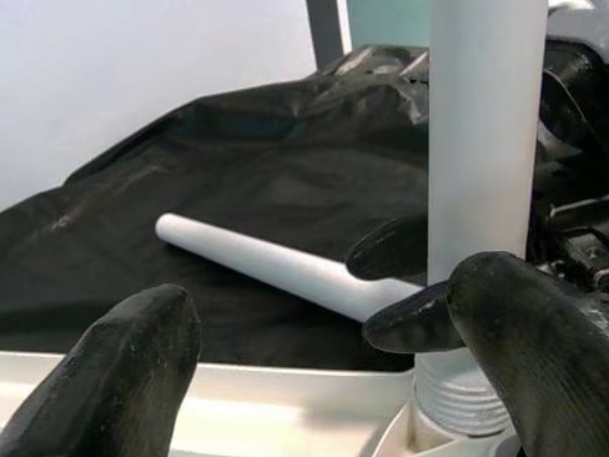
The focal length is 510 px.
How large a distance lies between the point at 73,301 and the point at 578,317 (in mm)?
378

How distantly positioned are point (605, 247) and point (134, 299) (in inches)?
7.33

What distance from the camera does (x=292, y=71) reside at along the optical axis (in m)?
0.806

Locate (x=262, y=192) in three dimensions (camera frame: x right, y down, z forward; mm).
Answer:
(-39, -32, 468)

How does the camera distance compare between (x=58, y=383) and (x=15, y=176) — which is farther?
(x=15, y=176)

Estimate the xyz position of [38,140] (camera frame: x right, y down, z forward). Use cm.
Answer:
(-29.3, -9.7, 54.4)

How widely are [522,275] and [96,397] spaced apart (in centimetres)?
6.8

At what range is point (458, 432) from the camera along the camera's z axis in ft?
0.665

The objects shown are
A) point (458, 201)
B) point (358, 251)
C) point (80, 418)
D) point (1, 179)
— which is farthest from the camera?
point (1, 179)

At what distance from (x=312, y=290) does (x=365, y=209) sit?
0.116m

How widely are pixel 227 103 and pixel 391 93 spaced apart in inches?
7.37

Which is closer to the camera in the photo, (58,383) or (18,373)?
(58,383)

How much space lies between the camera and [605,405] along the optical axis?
0.206ft

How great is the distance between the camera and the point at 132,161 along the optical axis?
0.554 meters

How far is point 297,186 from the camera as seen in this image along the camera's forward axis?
466 mm

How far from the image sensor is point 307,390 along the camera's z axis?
0.255 metres

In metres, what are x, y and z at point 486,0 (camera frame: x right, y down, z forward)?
(0.050, -0.063, 0.143)

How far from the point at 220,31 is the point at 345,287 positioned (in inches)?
19.86

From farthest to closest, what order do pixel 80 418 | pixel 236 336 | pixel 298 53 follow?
pixel 298 53 > pixel 236 336 > pixel 80 418

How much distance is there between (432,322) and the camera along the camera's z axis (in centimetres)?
18.4

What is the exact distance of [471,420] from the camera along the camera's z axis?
20.0cm

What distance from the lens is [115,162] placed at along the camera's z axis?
22.34 inches
